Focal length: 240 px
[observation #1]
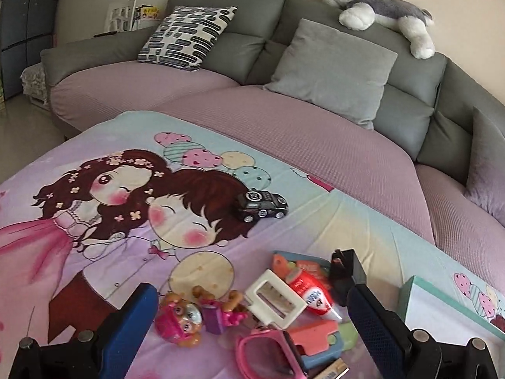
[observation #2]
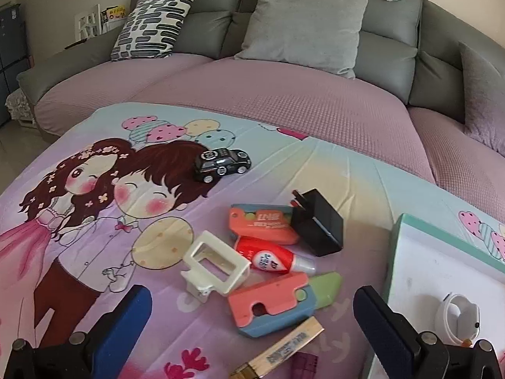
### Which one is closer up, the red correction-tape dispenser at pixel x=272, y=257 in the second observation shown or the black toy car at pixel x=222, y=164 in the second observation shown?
The red correction-tape dispenser.

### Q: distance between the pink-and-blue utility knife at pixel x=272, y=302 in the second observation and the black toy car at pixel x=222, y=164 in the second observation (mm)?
169 mm.

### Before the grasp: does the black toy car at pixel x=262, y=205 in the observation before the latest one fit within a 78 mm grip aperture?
Yes.

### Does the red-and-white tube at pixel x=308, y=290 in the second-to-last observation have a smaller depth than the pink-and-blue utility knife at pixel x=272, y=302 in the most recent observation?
No.

